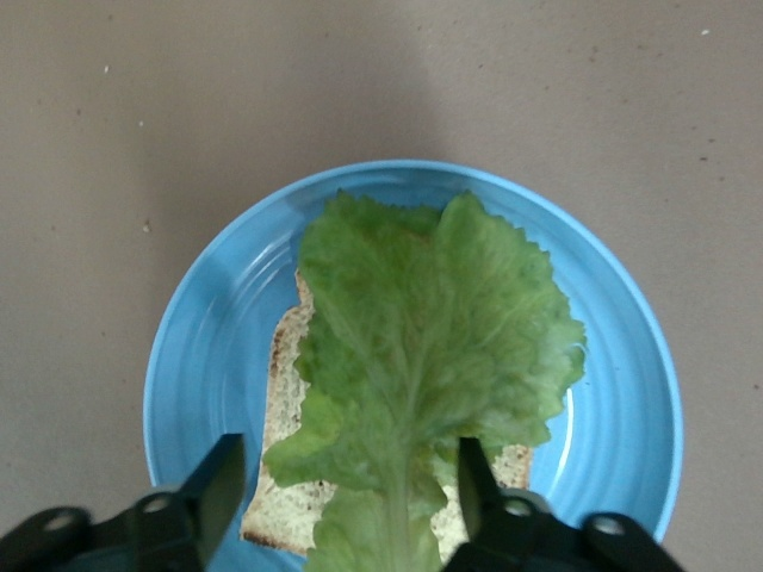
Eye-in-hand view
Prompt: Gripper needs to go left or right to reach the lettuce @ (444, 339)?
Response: right

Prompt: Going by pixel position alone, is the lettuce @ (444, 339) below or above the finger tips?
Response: above

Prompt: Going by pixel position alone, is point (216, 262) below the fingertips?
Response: no

